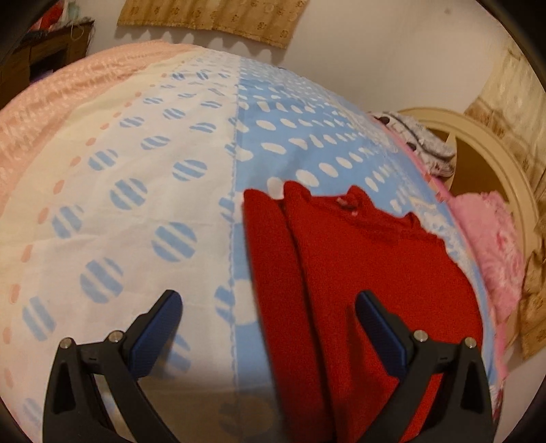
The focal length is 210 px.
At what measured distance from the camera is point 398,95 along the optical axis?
4.007ft

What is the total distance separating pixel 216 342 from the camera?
10.1cm

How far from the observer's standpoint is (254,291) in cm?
12.8

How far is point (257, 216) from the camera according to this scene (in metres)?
0.135

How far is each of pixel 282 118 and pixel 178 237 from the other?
285 millimetres

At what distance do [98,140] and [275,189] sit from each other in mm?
189

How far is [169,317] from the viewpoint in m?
0.089

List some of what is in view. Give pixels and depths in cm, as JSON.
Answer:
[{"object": "dotted bedsheet", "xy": [136, 190], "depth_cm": 13.4}]

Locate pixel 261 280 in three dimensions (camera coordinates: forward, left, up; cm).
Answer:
(11.8, 0.3, -2.7)

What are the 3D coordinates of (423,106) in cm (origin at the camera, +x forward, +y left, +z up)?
(101.2, -118.3, 95.4)

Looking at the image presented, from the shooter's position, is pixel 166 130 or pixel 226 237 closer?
pixel 226 237

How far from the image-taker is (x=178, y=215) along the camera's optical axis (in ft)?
0.451

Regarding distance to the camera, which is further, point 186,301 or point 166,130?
point 166,130

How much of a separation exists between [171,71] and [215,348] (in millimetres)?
487

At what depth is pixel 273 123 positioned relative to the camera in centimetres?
28.7

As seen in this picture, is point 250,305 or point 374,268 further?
point 374,268

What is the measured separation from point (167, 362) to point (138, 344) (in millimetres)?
34

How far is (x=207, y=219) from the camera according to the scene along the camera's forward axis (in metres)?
0.145
